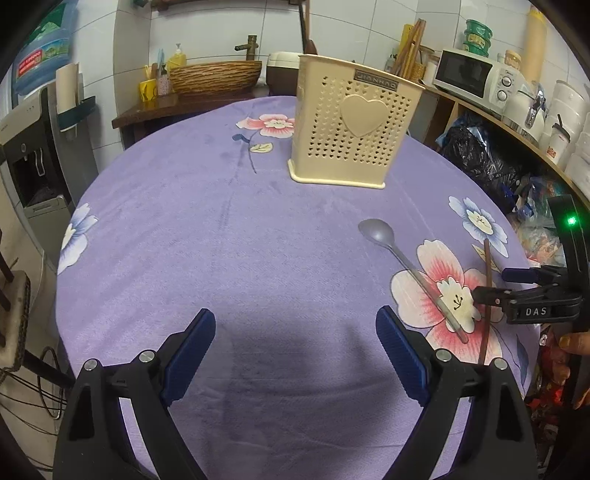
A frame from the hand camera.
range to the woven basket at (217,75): 574 mm
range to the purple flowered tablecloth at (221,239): 190 mm
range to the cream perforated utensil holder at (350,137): 232 mm
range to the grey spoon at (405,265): 198 mm
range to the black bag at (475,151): 545 mm
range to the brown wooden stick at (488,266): 213 mm
